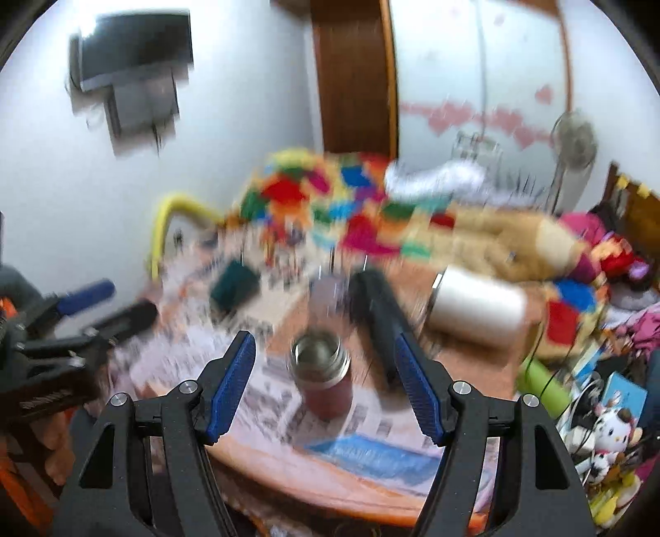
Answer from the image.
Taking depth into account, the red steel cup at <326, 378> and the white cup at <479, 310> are 221 mm apart.
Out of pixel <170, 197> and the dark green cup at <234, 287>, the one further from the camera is pixel <170, 197>.
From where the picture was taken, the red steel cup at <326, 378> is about 210 mm away.
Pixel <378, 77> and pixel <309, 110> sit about 875 mm from each other.
